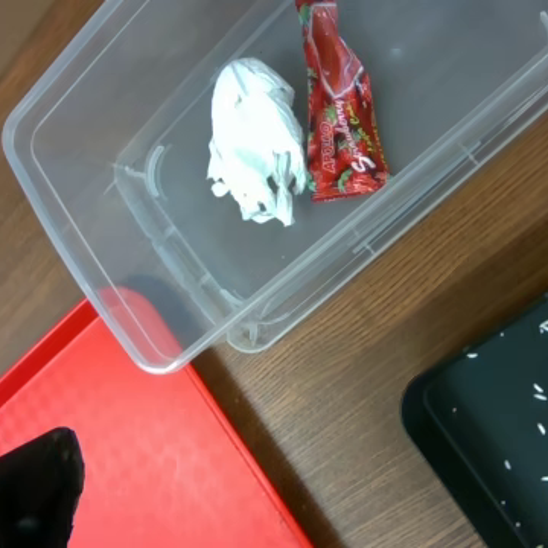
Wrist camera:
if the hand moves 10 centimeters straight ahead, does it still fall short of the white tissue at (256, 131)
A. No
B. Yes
B

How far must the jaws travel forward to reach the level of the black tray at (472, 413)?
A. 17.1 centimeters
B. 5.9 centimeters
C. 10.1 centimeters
A

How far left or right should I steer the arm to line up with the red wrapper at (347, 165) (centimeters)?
1.7 centimeters to the right

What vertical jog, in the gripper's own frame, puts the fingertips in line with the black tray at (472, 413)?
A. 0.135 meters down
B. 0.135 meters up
A

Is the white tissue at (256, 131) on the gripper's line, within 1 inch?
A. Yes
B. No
B

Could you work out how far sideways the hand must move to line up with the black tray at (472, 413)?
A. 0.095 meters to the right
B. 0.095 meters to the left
A

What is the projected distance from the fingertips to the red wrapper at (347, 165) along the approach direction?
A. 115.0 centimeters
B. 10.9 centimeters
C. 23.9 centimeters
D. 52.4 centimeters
C

